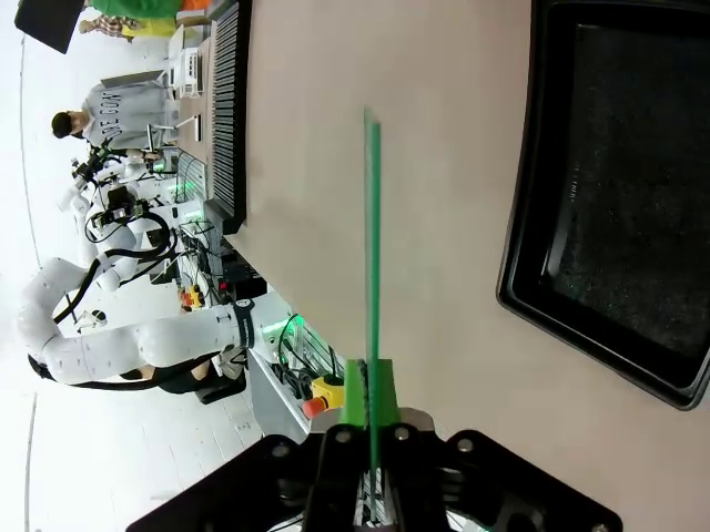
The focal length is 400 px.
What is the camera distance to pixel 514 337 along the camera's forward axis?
0.862ft

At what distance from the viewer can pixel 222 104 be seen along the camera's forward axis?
0.725m

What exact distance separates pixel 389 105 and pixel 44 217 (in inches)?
212.32

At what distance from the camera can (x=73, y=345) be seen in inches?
29.29

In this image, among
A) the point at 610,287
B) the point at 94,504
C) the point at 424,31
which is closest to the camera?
the point at 610,287

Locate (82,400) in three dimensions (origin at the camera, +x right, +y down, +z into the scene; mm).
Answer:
(-2755, 1262, 3199)

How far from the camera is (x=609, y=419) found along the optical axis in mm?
200

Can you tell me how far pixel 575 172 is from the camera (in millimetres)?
191

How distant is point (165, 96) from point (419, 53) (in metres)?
2.780

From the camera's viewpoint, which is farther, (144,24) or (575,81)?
(144,24)

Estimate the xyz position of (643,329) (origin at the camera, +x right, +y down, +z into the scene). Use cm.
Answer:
(14.9, 2.8, 16.7)

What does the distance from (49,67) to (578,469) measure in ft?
18.088

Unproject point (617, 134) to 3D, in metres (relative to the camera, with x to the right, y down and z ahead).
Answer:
(0.133, -0.072, 0.164)

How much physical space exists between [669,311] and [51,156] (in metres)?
5.481

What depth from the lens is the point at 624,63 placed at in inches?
5.84

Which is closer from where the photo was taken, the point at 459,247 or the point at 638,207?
the point at 638,207

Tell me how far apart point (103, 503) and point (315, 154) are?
3.247m

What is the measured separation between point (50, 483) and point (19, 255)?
3.111 m

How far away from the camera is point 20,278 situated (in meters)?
3.901

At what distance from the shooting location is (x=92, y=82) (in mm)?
3685

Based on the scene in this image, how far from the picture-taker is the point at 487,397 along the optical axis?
0.959ft

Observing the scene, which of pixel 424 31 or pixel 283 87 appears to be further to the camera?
pixel 283 87

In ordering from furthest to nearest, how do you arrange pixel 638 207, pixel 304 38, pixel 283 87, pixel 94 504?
pixel 94 504
pixel 283 87
pixel 304 38
pixel 638 207
